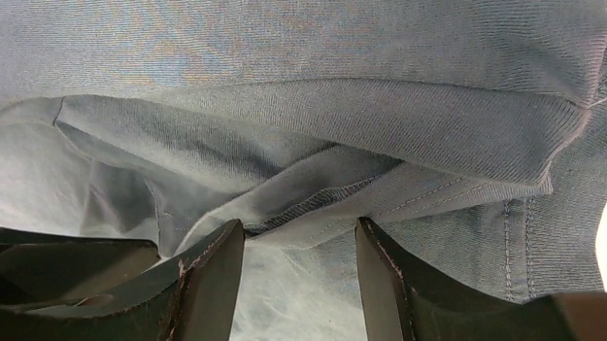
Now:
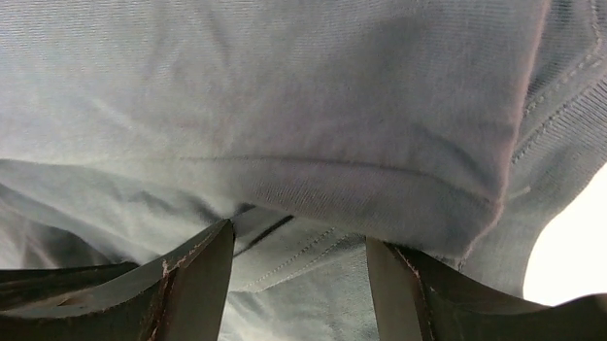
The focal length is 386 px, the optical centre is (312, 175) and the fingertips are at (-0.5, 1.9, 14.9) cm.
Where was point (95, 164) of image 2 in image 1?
[165, 96]
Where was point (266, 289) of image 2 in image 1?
[317, 247]
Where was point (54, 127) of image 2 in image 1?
[132, 58]
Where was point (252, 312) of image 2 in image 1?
[304, 269]
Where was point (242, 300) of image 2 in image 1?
[293, 258]
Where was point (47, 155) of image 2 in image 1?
[121, 88]
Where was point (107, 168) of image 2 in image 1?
[175, 101]
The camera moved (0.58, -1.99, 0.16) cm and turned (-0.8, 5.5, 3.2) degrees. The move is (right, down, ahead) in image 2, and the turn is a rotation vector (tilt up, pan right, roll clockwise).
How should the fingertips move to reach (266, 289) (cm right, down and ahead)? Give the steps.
In image 1: (317, 247)
Lens distortion: small
Without the rotation = (317, 247) rotated by (0.8, -5.5, -3.2) degrees = (284, 242)
Shift in y = 242 − 289 = -47 px
Pixels from centre = 242 − 175 = 67 px
Depth = (focal length × move down − pixels from centre × move ahead) / shift = (386 × (-1.99) − 67 × 0.16) / (-47) = (-768.14 − 10.72) / (-47) = -778.86 / (-47) = 16.6 cm
Right of the camera = (x − centre x) × depth / focal length = (266 − 312) × 16.6 / 386 = -2.0 cm
Down from the camera = (y − centre y) × depth / focal length = (289 − 175) × 16.6 / 386 = 4.9 cm
Offset = (right, down, depth) − fingertips = (-2.0, 4.9, 16.6) − (-0.5, 1.9, 14.9) = (-1.5, 3.0, 1.7) cm
Would closing now pinch that exact spot? no
